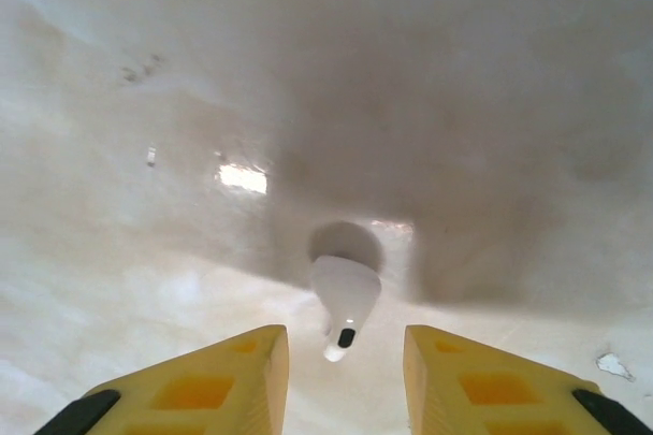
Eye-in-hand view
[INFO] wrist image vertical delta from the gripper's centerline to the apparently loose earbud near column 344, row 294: 4 millimetres up
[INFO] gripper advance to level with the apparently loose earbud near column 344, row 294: 12 millimetres
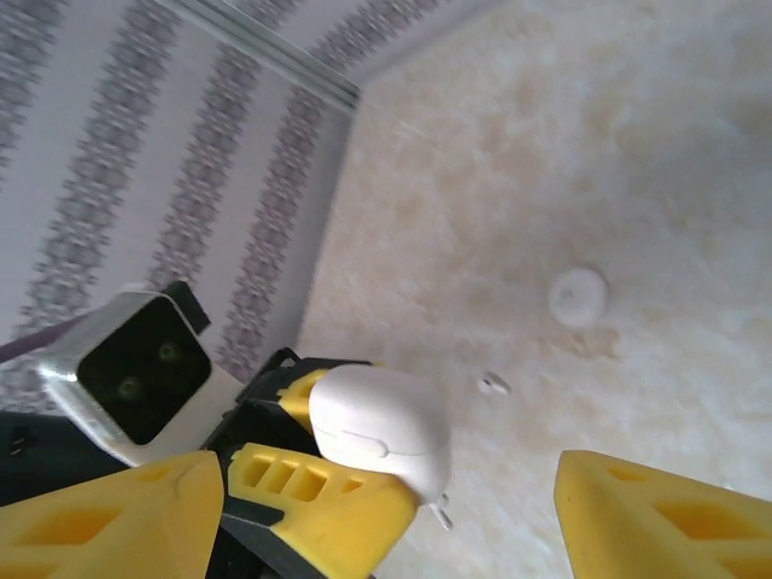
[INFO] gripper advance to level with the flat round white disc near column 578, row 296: 285 millimetres
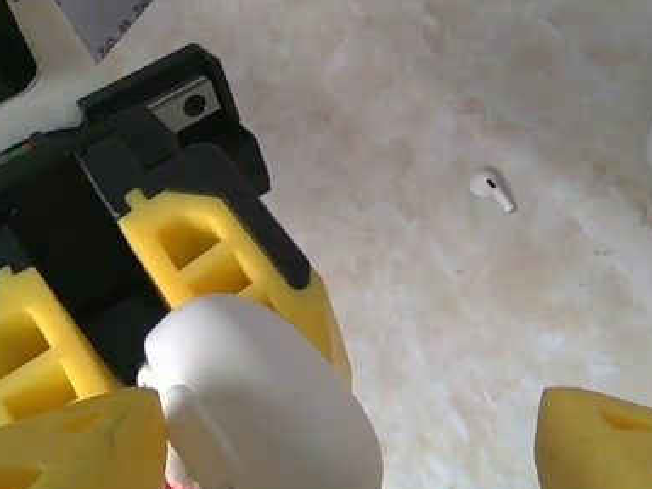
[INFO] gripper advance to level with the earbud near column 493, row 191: 291 millimetres
